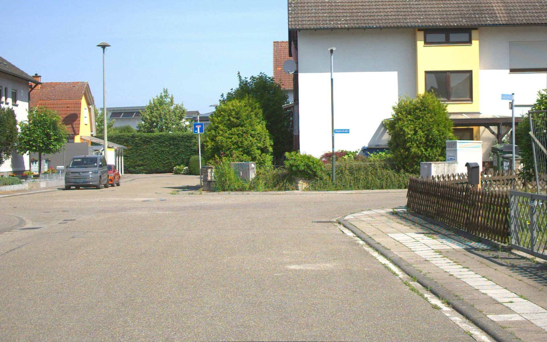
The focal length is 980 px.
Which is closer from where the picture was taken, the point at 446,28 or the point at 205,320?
the point at 205,320

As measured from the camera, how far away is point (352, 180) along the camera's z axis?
117 ft

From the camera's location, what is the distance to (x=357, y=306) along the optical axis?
949cm

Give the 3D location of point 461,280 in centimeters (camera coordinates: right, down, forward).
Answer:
(214, 127, 1104)

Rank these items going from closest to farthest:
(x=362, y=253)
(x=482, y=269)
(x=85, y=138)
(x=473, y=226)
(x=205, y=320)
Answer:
(x=205, y=320), (x=482, y=269), (x=362, y=253), (x=473, y=226), (x=85, y=138)

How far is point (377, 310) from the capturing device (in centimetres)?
920

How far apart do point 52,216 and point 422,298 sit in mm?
14690

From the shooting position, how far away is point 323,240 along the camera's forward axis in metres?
16.0

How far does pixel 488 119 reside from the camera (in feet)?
133

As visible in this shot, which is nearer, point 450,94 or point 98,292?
point 98,292

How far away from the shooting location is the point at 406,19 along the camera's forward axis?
4209cm

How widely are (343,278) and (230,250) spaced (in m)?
3.31

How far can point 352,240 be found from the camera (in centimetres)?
1622

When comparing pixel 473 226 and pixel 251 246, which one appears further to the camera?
pixel 473 226

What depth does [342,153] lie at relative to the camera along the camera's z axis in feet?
127

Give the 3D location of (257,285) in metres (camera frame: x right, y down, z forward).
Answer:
(-0.16, 1.29, 10.82)

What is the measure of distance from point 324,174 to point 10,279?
24.8 meters

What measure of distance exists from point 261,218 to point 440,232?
5.24m

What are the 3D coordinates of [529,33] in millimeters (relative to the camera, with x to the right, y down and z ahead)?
(11258, -5799, 42588)

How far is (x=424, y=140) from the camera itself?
35.3 m

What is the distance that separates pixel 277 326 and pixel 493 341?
5.85 feet

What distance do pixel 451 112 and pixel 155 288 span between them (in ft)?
87.1

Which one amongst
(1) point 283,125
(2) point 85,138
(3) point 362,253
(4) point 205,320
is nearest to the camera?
(4) point 205,320
